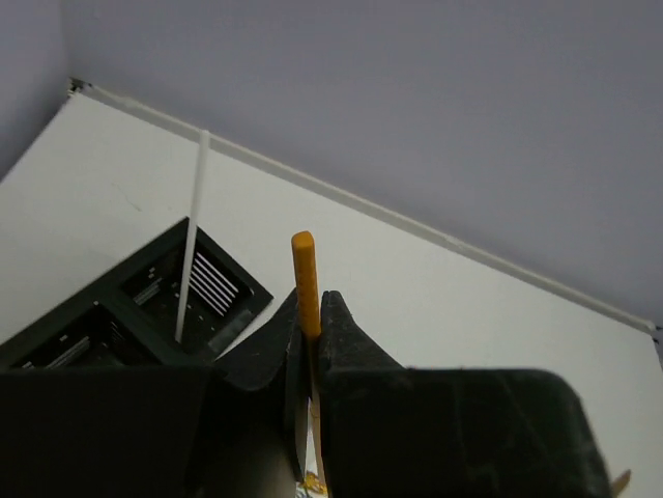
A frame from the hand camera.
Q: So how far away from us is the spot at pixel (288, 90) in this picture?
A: Approximately 52.5 centimeters.
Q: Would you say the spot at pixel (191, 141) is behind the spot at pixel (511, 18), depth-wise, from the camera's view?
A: yes
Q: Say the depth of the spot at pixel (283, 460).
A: Estimated at 8.1 centimeters.
